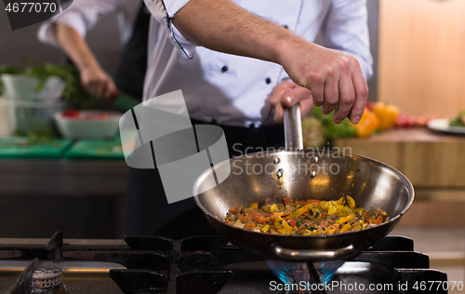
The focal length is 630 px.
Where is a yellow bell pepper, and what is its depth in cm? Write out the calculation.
Pixel: (386, 114)
Endpoints: (379, 102), (391, 126)
Apparent span = sqrt((391 - 379)^2 + (126 - 102)^2) = 27 px
True span: about 8.5 cm
Distance from the camera = focal length * true span / apparent span = 630 * 8.5 / 27 = 198.3 cm
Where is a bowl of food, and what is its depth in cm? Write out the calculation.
Pixel: (87, 124)
Endpoints: (55, 122), (118, 125)
Apparent span = sqrt((118 - 55)^2 + (125 - 122)^2) = 63 px
True span: about 18.3 cm
Distance from the camera = focal length * true span / apparent span = 630 * 18.3 / 63 = 183.0 cm
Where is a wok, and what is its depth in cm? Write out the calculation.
Pixel: (303, 186)
Endpoints: (193, 193), (413, 197)
Apparent span = sqrt((413 - 193)^2 + (197 - 193)^2) = 220 px
True span: about 34.3 cm
Distance from the camera = focal length * true span / apparent span = 630 * 34.3 / 220 = 98.2 cm
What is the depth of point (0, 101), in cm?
176.3
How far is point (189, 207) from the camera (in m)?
1.162
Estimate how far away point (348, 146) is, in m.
1.928
